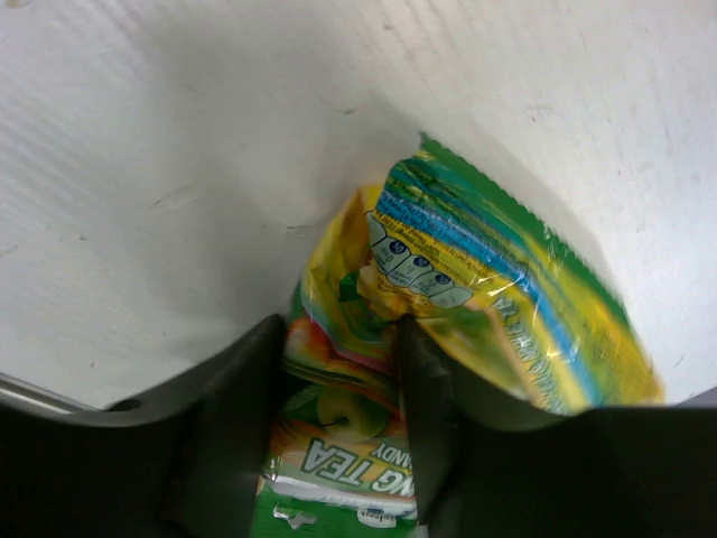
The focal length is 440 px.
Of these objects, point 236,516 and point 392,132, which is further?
point 392,132

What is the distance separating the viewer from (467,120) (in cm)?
11.7

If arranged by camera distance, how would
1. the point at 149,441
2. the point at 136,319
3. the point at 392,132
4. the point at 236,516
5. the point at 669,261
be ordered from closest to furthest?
1. the point at 149,441
2. the point at 236,516
3. the point at 392,132
4. the point at 136,319
5. the point at 669,261

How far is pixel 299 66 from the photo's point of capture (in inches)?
3.97

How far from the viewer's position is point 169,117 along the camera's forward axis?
0.338ft

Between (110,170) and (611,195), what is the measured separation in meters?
0.15

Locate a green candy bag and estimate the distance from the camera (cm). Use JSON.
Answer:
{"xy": [493, 304], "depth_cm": 13.3}

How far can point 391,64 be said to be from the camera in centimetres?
10.4

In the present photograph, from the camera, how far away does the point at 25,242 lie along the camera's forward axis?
117 mm

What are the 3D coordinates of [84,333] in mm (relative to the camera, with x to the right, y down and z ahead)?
(-90, 19, 143)

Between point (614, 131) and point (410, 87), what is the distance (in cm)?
6.6

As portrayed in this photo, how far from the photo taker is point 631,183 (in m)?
0.14

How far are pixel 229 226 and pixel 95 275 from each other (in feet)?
0.14

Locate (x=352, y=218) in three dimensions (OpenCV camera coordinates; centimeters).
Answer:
(-0.2, -1.6, 12.4)

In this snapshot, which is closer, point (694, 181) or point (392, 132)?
point (392, 132)

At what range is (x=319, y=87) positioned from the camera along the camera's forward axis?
0.344 ft

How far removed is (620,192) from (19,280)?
18.8cm

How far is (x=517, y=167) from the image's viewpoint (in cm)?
13.0
